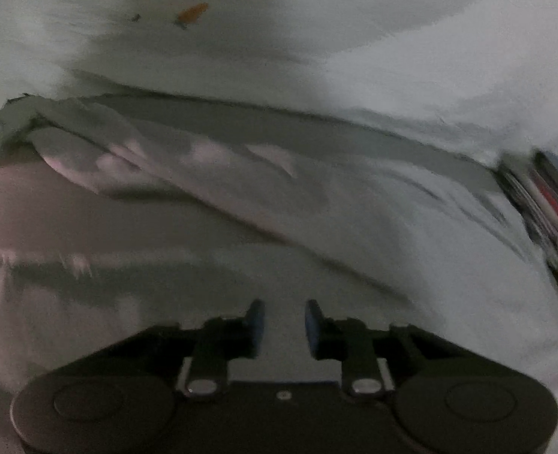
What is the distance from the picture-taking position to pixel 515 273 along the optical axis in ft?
0.857

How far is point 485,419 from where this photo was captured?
0.110 feet

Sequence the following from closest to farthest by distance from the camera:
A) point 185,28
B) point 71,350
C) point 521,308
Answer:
point 71,350 → point 521,308 → point 185,28

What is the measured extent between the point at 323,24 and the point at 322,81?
3.78 inches

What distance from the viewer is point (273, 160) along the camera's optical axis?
29.6cm

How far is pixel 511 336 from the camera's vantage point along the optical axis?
20.3cm

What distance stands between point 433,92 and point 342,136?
18.0 centimetres

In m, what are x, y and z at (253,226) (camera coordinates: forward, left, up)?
(0.255, 0.023, 0.000)

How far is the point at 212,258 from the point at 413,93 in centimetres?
39.9

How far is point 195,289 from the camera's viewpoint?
21.0cm

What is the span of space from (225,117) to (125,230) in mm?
251

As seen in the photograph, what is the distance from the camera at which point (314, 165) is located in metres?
0.296

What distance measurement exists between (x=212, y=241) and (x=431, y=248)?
0.727 ft

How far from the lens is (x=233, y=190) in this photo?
27.1 centimetres

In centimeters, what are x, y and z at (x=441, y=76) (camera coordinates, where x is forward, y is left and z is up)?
(35.0, -26.2, 24.8)

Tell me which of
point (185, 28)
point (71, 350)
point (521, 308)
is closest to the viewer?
point (71, 350)

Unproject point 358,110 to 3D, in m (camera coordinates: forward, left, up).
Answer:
(0.421, -0.129, 0.193)

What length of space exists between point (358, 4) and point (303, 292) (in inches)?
16.00

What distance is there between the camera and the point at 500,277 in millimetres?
254

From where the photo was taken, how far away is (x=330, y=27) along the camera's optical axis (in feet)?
1.115

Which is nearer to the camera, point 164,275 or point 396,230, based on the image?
point 164,275

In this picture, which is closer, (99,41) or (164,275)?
(164,275)

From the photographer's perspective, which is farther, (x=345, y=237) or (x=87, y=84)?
(x=87, y=84)
